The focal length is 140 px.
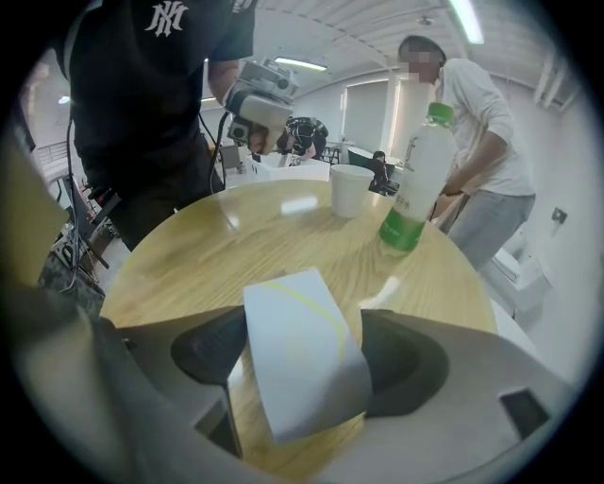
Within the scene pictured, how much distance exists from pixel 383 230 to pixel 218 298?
9.24 inches

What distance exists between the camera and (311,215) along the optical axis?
10.48 inches

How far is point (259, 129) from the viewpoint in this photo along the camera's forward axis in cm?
14.0

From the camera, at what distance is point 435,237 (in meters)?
0.22

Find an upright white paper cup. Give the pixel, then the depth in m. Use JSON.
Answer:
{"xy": [352, 191], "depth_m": 0.221}

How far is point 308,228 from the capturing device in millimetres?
233

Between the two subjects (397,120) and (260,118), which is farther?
(397,120)

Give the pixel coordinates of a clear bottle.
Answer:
(414, 180)

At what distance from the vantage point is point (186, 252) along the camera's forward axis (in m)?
0.18

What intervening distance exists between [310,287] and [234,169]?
4.08 metres

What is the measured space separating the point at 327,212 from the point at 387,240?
0.12 m

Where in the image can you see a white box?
(303, 354)

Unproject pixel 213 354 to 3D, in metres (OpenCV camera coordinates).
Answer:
(-0.043, 0.055, 0.051)

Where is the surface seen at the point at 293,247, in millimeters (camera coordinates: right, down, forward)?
(-13, 11, 198)

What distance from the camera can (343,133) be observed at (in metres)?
3.58

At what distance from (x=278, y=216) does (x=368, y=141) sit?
4090 millimetres

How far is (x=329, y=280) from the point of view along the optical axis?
0.16 meters

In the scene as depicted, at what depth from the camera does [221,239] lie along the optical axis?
20.5 centimetres

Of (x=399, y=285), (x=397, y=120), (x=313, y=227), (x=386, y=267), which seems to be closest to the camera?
(x=399, y=285)

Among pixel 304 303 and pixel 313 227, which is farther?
pixel 313 227
